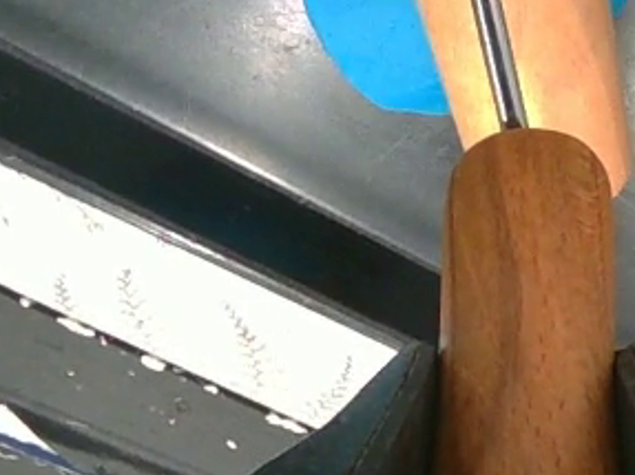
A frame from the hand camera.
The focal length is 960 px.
How far away does the spot at pixel 332,20 sit from the point where this was shot? Give it in millimeters.
237
Which sits further from the lens, the spot at pixel 158,89 or the spot at pixel 450,43?
spot at pixel 158,89
Guess how far the spot at pixel 248,171 is from the lens. Give it in millimeters.
272
What's the camera's distance to the spot at pixel 228,47? Give it in millimeters.
251
Would you say the spot at pixel 14,43 sits under 200 mm away from the camera? (Y/N)
N
What's the camera depth reading for the spot at pixel 571,427? Give it in millimeters.
117
How far is it from the spot at pixel 571,427 over to the spot at pixel 158,89? Give it in millimeters.
173
